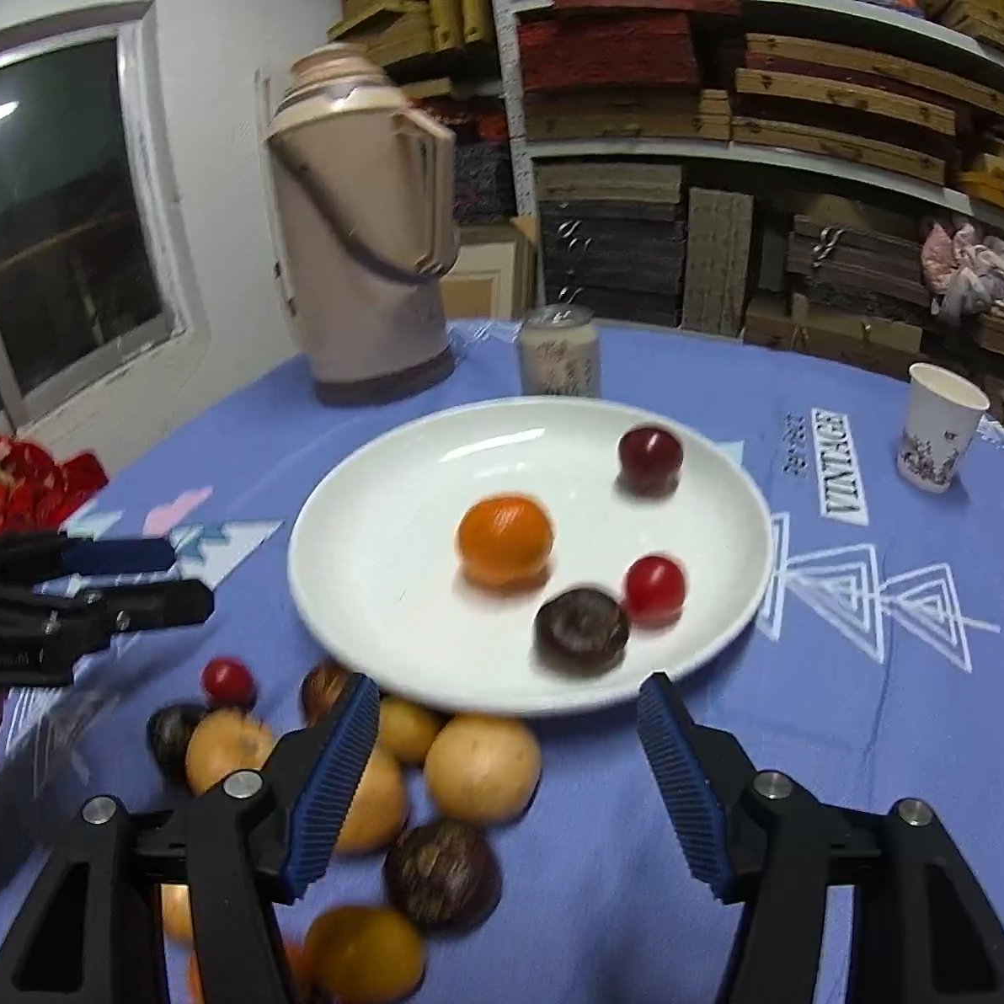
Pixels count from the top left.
If objects in the photo were listed from top to bottom, which of the dark brown chestnut-looking fruit near 441,872 or the red tomato near 652,590 would come later?

the dark brown chestnut-looking fruit

If the paper cup had to be moved to sit on the centre marker, should it go right or left?

left

If the image is given a quarter turn clockwise, would the paper cup end up above or below the red tomato near 652,590?

below

If the dark brown chestnut-looking fruit near 441,872 were nudged slightly to the right from the camera's view, would the dark brown chestnut-looking fruit near 441,872 and the red tomato near 652,590 end up further apart or closer together?

closer together

Working up from the photo's lower edge, would the dark brown chestnut-looking fruit near 441,872 be met later than the paper cup?

no

If a photographer sorted just the red tomato near 652,590 and the dark brown chestnut-looking fruit near 441,872 into near and far layers, would the dark brown chestnut-looking fruit near 441,872 go in the background or the foreground?

the foreground

